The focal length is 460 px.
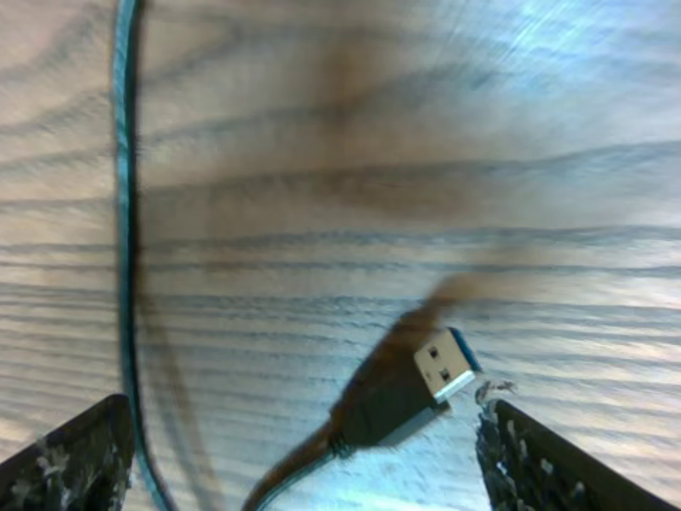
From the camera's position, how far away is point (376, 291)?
116mm

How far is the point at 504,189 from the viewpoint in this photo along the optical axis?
0.106 m

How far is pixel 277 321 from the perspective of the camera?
0.121 meters

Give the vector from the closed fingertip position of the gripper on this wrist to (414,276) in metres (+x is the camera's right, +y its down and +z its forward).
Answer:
(0.025, -0.029, 0.019)

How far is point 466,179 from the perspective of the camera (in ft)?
0.346

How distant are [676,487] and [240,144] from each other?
14.4 cm

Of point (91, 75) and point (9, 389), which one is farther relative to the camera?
point (9, 389)

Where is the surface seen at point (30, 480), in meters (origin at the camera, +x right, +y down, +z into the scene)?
(-0.041, 0.030, 0.058)

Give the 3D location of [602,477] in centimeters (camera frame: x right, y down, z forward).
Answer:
(3.6, 3.0, 6.5)

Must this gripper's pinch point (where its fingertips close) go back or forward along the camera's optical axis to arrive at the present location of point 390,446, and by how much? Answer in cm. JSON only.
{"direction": "forward", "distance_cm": 3.3}

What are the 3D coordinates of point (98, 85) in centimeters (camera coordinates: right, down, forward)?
(-5.7, -4.0, 10.5)

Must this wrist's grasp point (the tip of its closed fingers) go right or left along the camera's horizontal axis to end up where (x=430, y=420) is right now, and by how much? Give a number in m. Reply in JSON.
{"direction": "right", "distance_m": 0.030}

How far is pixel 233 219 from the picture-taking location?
4.44 inches

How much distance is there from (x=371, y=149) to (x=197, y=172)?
0.042m

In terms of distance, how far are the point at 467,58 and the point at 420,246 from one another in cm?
4.2

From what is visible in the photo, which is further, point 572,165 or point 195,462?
point 195,462

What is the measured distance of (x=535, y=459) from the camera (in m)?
0.072

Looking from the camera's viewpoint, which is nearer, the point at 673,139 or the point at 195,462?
the point at 673,139

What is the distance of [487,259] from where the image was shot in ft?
0.364

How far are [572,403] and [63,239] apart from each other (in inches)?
5.52

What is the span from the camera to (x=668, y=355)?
0.378 ft

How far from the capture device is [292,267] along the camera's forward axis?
116 millimetres

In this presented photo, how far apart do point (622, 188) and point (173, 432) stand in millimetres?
135

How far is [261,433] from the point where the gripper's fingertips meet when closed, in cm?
4.5

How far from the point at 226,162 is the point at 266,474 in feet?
0.307
